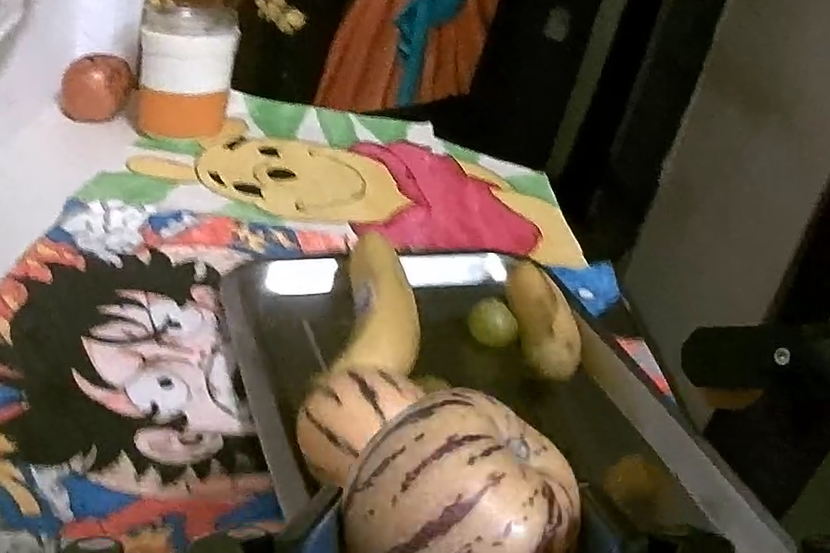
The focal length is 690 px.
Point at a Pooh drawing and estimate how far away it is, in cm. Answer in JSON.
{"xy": [424, 200], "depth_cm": 55.4}
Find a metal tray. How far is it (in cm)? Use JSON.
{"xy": [290, 313], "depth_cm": 36.7}
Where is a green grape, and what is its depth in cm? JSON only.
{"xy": [491, 322], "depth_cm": 37.7}
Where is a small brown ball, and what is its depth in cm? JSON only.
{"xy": [98, 83], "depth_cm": 50.7}
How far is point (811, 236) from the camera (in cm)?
96.7
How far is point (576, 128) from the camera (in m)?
2.533
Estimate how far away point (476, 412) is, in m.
0.139
